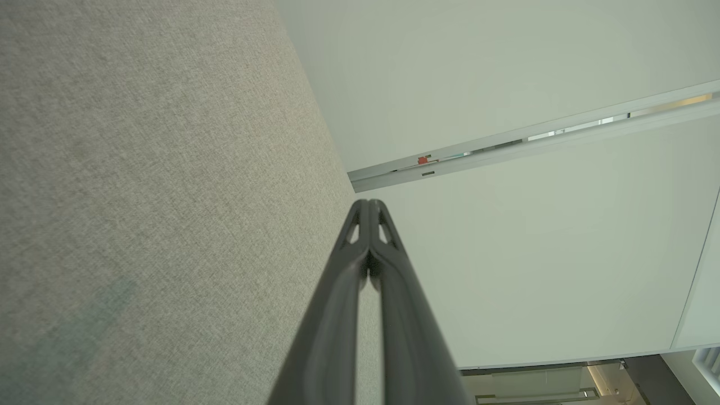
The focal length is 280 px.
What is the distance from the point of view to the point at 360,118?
73.6 centimetres

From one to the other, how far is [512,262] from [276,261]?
2.842 feet

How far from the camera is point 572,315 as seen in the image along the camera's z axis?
3.071ft

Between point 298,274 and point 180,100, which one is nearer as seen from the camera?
point 180,100

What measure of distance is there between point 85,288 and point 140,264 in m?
0.025

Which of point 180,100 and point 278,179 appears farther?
point 278,179

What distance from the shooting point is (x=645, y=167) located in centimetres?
67.4

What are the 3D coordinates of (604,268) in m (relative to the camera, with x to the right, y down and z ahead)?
(0.762, 0.236, 0.828)

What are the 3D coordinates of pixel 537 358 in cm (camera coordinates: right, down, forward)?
(69.9, 65.4, 105.2)

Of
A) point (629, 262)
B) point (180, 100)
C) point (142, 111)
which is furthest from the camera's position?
point (629, 262)

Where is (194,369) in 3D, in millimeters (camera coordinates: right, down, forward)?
(-95, 102, 154)

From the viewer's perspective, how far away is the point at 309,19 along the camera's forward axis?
0.644 metres

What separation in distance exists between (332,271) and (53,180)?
13.7cm

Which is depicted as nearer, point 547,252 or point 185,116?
point 185,116

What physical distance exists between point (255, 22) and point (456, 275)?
90.8cm

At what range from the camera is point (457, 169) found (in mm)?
762

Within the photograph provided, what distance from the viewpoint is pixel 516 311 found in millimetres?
970

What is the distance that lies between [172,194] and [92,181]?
0.039 metres

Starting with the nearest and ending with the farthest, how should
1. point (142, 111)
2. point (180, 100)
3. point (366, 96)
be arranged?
1. point (142, 111)
2. point (180, 100)
3. point (366, 96)

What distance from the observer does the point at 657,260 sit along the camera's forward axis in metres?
0.753

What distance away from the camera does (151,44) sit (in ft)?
0.559

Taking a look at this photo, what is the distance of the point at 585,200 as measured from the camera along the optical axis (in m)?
0.742

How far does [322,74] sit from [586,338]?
1.283 m
